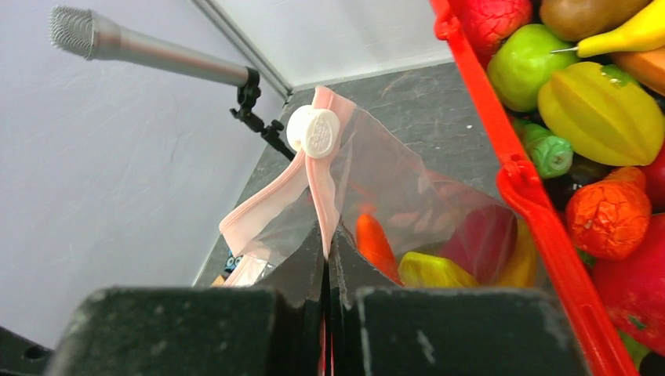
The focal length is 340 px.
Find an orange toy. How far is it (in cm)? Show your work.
Pixel: (608, 209)
Opposite edges: (601, 180), (618, 259)
Span in pixels = √((618 - 601)² + (259 - 180)²) = 81 px
Real span ≈ 4.1 cm
Distance from the camera = focal length × real span / span in pixels = 340 × 4.1 / 81 = 17.2 cm
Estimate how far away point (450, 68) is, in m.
0.593
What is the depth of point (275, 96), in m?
0.900
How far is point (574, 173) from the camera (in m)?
0.261
